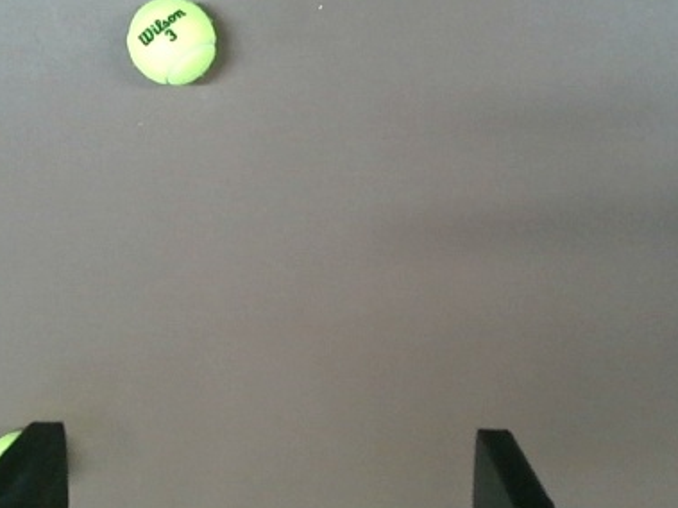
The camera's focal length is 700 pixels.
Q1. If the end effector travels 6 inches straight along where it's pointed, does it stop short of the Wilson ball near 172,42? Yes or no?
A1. Yes.

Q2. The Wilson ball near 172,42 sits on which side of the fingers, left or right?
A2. Left.

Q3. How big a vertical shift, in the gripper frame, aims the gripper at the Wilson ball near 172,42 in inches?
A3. Up: 6.1 inches.

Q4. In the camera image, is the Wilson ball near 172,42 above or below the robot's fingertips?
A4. Above.

